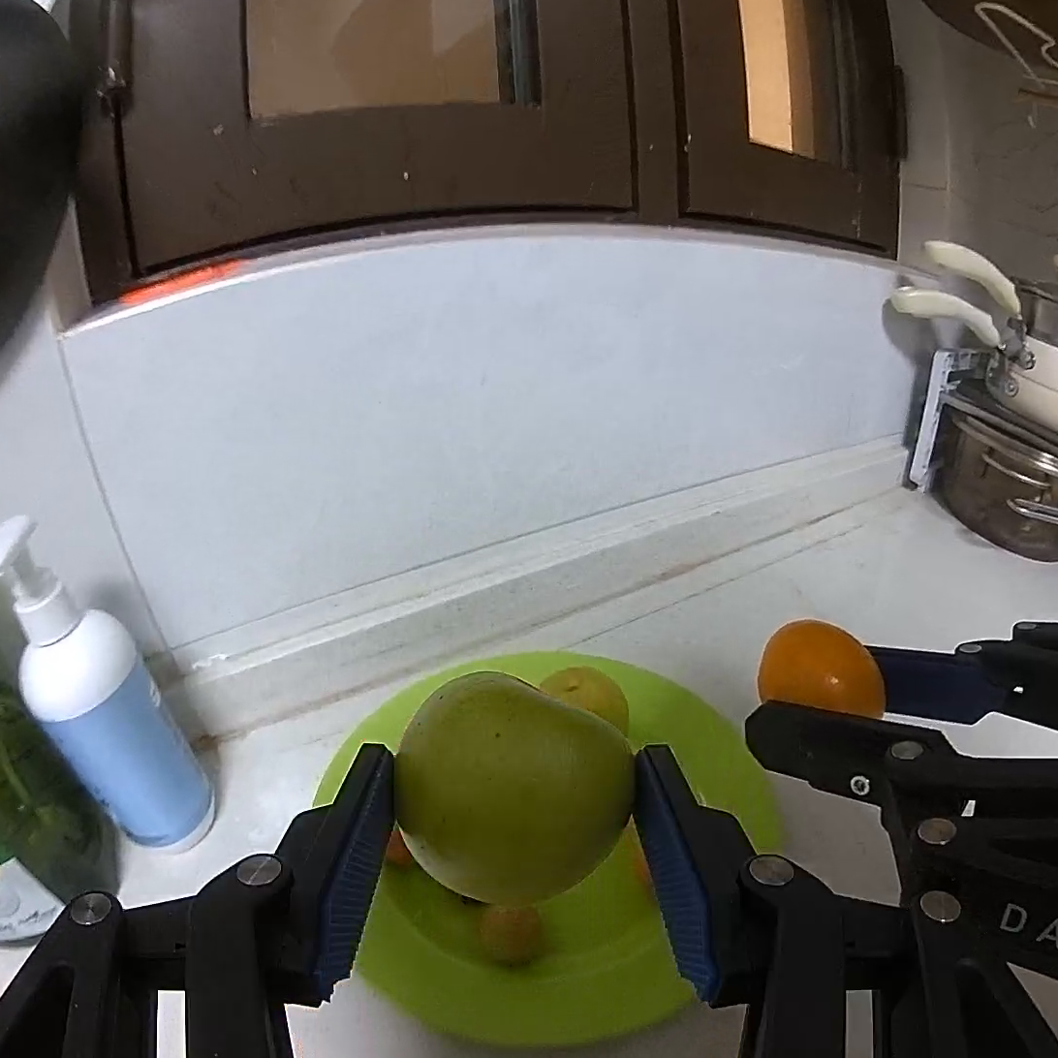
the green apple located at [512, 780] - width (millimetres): 44
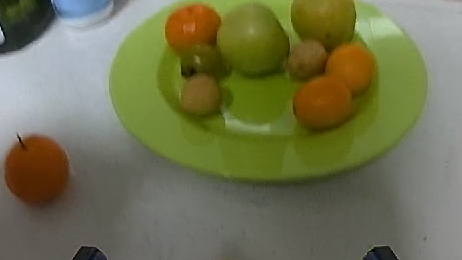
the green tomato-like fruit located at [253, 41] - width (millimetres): 43
